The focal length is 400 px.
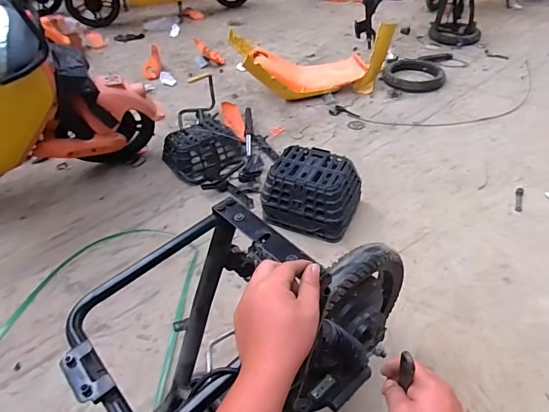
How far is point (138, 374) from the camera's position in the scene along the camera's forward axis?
1.094 meters

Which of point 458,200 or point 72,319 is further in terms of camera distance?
point 458,200

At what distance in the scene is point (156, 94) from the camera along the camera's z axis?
7.794ft

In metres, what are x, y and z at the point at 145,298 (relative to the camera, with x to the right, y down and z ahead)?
(-0.380, 0.277, 1.252)

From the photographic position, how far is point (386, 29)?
2.032 metres

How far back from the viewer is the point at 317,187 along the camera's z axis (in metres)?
1.306

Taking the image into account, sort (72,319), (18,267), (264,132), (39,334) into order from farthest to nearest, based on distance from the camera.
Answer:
(264,132)
(18,267)
(39,334)
(72,319)

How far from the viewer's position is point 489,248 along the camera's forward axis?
1.312 m

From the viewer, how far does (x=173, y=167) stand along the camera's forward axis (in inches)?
68.37

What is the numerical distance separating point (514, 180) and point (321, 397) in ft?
4.234

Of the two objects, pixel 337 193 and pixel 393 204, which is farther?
pixel 393 204

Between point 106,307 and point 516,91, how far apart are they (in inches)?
88.00

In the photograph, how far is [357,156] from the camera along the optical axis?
69.45 inches

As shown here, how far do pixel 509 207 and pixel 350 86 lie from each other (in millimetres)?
1143

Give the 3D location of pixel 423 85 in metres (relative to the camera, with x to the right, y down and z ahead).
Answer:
(0.845, -0.681, 2.169)

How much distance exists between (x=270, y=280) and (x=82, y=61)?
1.388 metres

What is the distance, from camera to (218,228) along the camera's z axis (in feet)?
2.050

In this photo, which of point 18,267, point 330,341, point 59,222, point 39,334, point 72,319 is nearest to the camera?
point 72,319

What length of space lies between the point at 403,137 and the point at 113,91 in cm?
124.3

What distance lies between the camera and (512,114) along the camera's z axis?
1904 millimetres

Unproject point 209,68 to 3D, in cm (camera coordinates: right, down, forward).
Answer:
(-40.2, -87.8, 256.8)

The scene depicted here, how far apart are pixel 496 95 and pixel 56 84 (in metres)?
2.061
